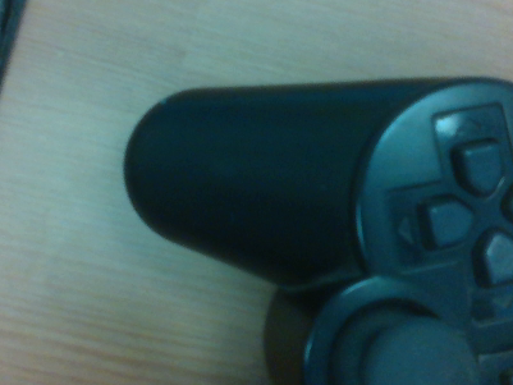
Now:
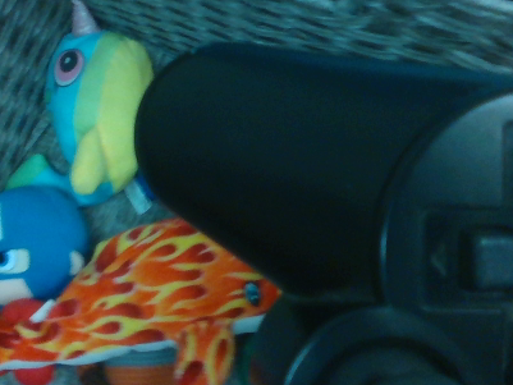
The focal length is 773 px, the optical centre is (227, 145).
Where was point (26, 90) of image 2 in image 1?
out of view
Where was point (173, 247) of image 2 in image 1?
out of view
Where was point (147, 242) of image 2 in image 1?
out of view
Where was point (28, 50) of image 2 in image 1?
out of view
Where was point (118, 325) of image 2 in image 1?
out of view
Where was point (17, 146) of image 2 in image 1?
out of view
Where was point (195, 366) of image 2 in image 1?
out of view
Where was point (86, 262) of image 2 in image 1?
out of view
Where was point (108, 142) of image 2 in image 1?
out of view
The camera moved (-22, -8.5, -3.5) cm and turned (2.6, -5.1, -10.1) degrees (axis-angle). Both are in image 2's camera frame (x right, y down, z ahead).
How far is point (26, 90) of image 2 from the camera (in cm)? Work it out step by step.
Same point in image 1: out of view, so can't triangulate
Depth ≈ 61.3 cm
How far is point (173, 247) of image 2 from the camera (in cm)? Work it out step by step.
Same point in image 1: out of view, so can't triangulate
Depth ≈ 57.8 cm
